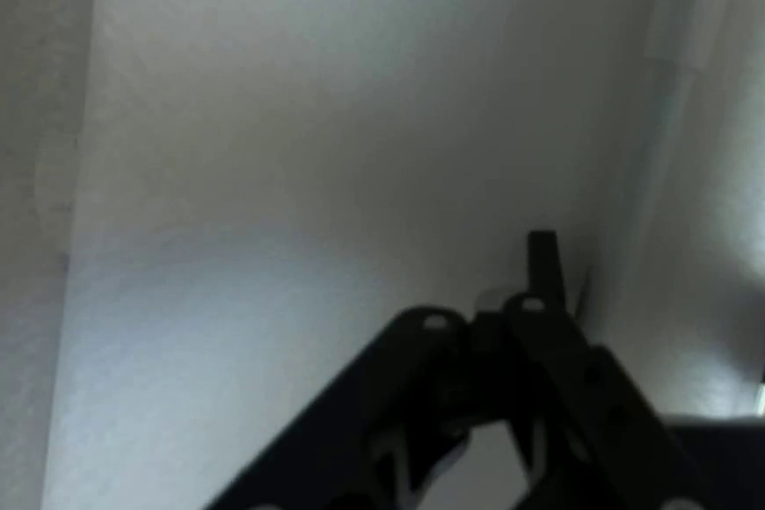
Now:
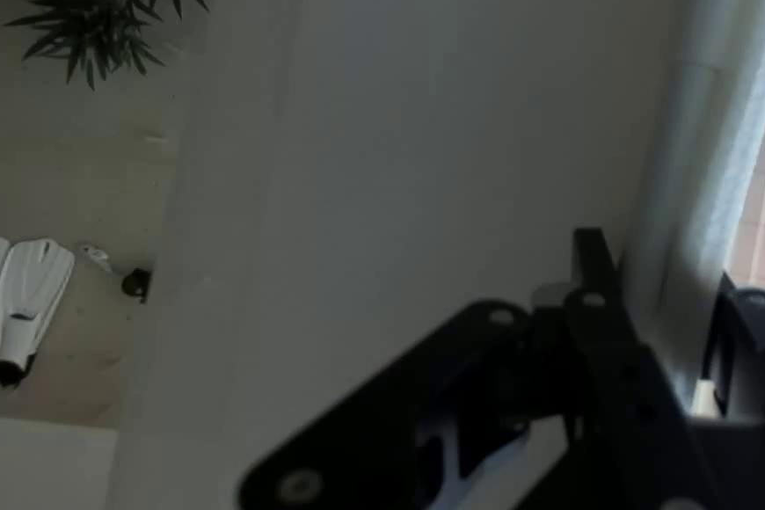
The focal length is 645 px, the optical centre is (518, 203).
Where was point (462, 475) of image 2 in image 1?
on the gripper
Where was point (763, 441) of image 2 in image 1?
on the gripper
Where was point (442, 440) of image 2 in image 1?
on the gripper
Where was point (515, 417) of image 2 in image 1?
on the gripper
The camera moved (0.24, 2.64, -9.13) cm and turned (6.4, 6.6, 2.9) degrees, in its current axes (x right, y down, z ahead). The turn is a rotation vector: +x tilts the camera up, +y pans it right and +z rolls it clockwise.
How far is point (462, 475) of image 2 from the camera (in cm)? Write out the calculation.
Match in image 1: it moves with the camera, so can't triangulate
Depth ≈ 10.9 cm
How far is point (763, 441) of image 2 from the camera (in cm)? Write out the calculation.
Match in image 1: it moves with the camera, so can't triangulate
Depth ≈ 9.2 cm
